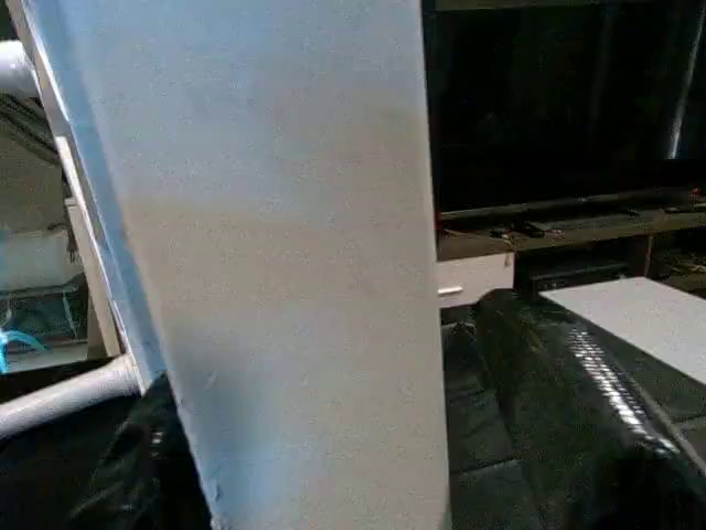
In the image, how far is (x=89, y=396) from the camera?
1.611 ft

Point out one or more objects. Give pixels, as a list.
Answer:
- white leg [288, 277]

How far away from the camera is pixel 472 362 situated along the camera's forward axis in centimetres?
51.3

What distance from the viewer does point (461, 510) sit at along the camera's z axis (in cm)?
31.1
